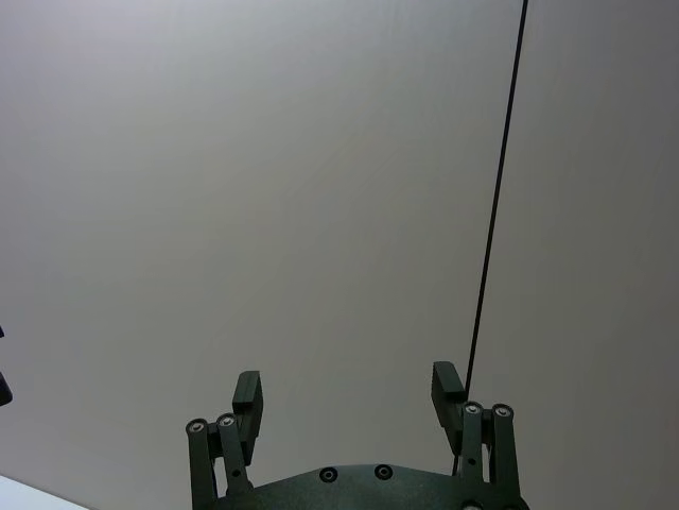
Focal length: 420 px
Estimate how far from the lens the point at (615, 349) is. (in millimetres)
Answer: ~364 mm.
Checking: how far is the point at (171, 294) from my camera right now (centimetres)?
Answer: ~50.4 cm.
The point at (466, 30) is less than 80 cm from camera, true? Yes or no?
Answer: Yes.
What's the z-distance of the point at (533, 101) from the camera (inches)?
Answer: ~15.3 in.
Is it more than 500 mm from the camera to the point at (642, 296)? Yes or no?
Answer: No.
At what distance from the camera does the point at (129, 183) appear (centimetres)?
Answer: ~52.7 cm.
